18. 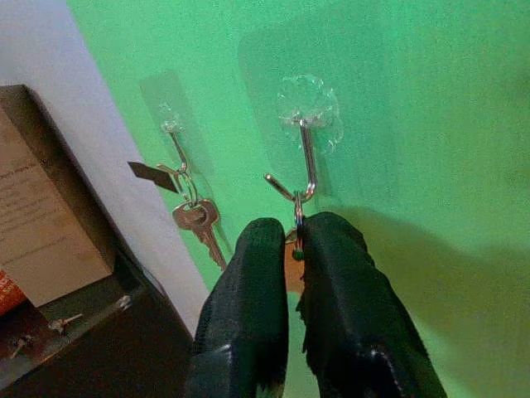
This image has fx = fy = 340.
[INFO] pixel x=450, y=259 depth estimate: 0.09 metres
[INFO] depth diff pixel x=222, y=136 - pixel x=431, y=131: 0.07 metres
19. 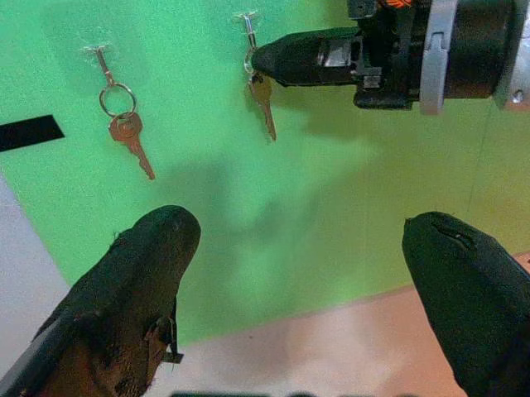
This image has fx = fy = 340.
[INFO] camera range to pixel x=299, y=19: 0.22 metres
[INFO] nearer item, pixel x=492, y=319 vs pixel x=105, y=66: Pixel x=492, y=319
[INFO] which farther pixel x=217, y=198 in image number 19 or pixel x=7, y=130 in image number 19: Pixel x=217, y=198 in image number 19
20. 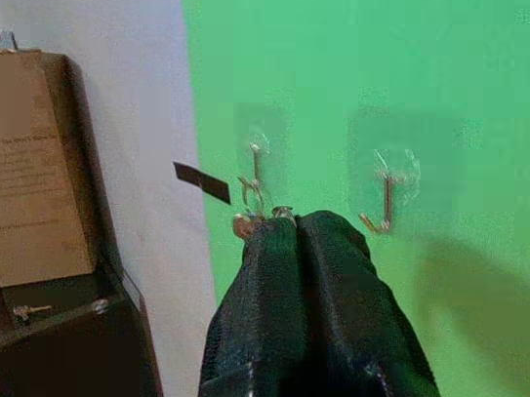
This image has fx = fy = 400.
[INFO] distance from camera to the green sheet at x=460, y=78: 0.12 metres
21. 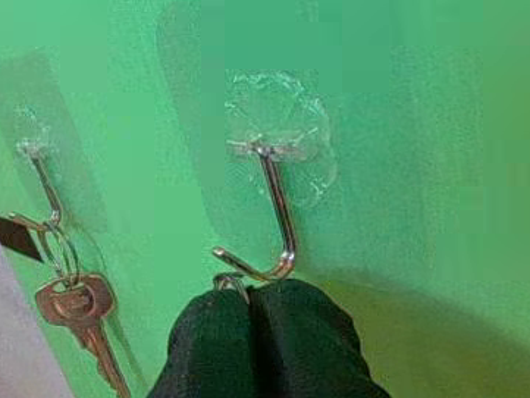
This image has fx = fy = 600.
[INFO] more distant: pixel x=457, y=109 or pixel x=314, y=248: Pixel x=314, y=248
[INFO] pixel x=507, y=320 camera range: 0.09 metres
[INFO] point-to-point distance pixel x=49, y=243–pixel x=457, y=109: 0.16 metres
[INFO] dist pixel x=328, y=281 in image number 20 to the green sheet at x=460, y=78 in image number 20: 0.09 metres
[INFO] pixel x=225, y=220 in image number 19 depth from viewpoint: 0.29 metres
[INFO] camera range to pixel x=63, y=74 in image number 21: 0.15 metres
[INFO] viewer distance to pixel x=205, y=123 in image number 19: 0.24 metres
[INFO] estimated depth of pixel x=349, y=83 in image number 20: 0.16 metres
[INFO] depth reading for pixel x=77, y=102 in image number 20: 0.71 metres
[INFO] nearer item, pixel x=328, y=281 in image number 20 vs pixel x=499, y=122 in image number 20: Pixel x=328, y=281 in image number 20
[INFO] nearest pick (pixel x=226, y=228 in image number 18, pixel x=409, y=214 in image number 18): Pixel x=409, y=214 in image number 18
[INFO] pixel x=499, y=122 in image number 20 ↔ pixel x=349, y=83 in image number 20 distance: 0.06 metres
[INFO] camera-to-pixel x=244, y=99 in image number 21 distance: 0.11 metres
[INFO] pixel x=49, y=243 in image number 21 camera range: 0.20 metres
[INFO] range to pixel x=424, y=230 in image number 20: 0.15 metres
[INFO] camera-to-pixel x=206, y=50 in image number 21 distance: 0.11 metres
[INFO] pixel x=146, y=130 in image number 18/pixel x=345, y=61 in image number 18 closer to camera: Pixel x=345, y=61 in image number 18
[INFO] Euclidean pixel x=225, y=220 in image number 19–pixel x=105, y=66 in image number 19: 0.14 metres
